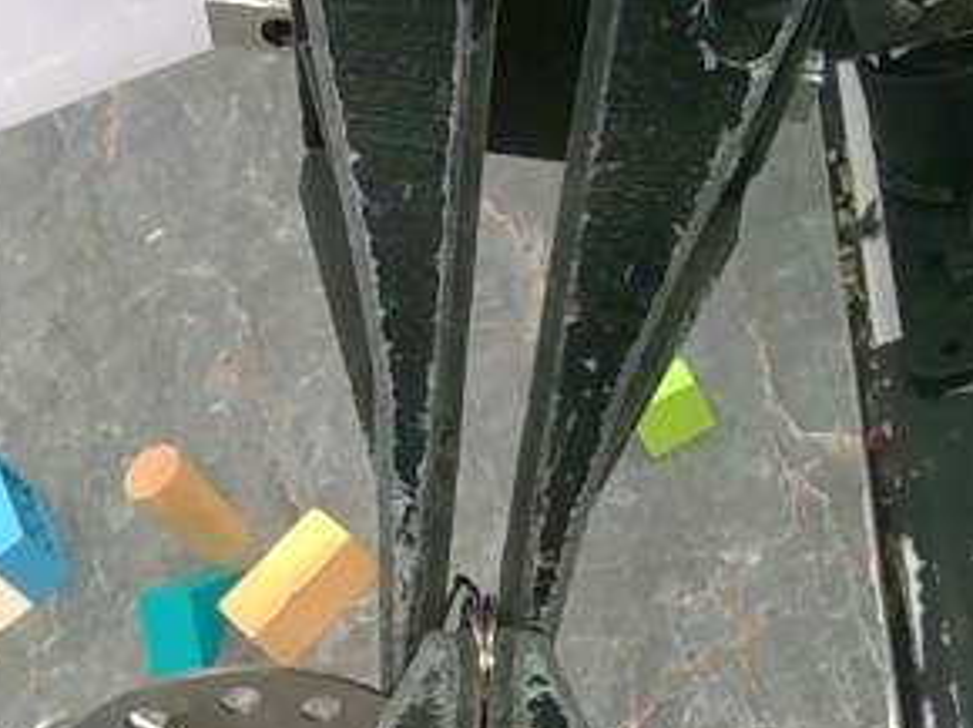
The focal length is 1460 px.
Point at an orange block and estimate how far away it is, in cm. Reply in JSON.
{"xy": [310, 578], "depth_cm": 50.2}
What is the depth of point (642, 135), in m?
0.13
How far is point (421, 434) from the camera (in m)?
0.14
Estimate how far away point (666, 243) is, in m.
0.14
